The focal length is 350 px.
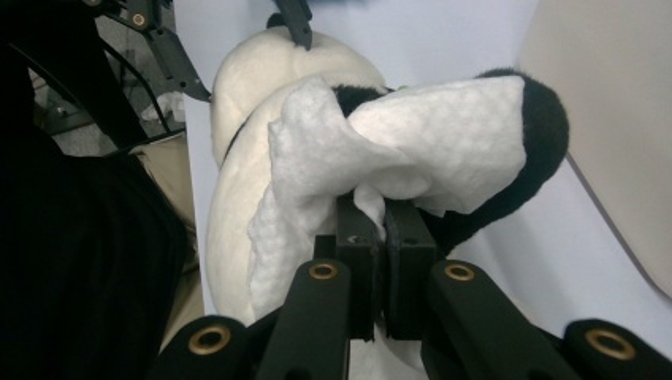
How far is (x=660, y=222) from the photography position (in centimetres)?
20.0

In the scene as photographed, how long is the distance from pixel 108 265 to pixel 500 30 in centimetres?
45.6

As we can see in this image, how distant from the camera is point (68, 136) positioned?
1.262 meters

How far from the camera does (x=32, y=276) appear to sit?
0.297m

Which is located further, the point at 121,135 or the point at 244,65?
the point at 121,135

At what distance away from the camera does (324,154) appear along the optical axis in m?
0.084

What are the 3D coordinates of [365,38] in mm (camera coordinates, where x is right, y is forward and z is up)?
(31, 358, 157)

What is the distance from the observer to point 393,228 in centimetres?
8.2

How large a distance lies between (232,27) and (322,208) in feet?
1.207

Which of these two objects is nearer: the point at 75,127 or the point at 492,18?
the point at 492,18

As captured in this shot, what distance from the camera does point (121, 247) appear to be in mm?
359

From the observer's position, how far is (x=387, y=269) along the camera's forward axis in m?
0.084

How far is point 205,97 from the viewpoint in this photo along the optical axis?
0.635 feet

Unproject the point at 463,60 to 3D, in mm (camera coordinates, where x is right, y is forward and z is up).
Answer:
(122, 328, 124)

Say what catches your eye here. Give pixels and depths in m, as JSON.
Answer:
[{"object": "limp wet wipe", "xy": [397, 149], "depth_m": 0.083}]

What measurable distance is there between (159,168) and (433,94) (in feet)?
1.426

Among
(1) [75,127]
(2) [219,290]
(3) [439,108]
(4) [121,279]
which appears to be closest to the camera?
(3) [439,108]

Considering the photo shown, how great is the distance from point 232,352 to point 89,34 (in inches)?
21.57
